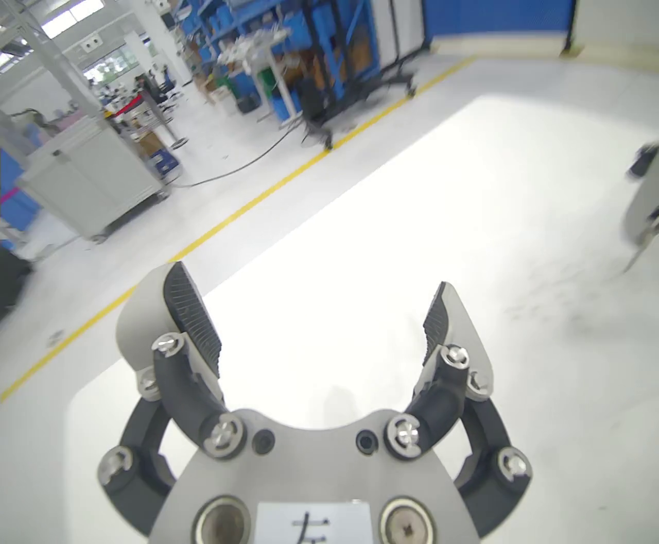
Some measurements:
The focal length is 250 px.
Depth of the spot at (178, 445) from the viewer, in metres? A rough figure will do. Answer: Close to 0.28 metres.
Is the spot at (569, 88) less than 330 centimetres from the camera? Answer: Yes
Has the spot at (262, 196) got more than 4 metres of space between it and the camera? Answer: No
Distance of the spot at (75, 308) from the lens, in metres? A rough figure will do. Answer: About 1.90 metres from the camera.
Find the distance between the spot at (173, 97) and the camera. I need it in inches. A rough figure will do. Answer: Estimated at 280 inches.
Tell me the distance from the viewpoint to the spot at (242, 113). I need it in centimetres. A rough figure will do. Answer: That's 389 centimetres.
